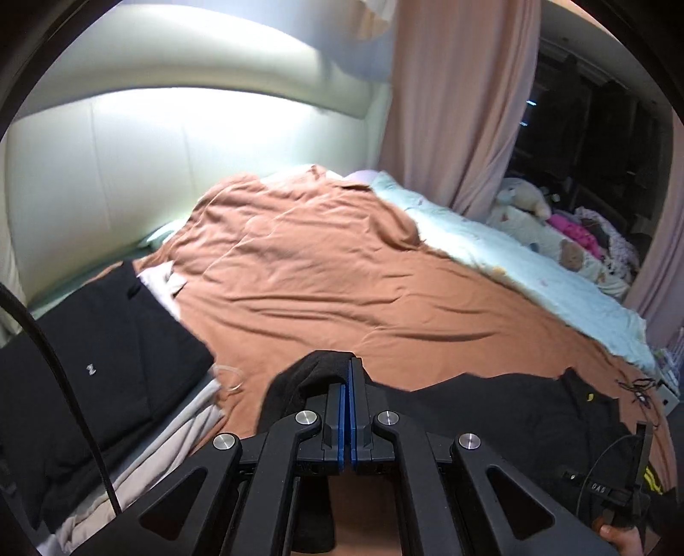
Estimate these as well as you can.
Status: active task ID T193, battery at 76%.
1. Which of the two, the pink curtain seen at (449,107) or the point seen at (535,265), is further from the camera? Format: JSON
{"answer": "pink curtain"}
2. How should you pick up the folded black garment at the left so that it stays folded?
Grip through all of its folded layers or support it from underneath, and lift it slowly and level.
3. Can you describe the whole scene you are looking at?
I see a bed with a padded, pale headboard and a wrinkled rust-brown cover, with a light blue cloth along its far side. Dark clothing is spread out near my gripper, and a stack of folded clothes sits at the left. Pink curtains hang at the back, with a heap of soft items in the opening between them.
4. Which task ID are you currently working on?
The active task ID is T193.
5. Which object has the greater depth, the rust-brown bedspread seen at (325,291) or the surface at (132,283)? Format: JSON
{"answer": "rust-brown bedspread seen at (325,291)"}
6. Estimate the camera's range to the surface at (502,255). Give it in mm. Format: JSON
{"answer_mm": 881}
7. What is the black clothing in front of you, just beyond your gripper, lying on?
It is lying on the rust-brown cloth spread over the bed.
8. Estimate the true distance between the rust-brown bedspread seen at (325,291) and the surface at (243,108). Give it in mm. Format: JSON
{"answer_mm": 612}
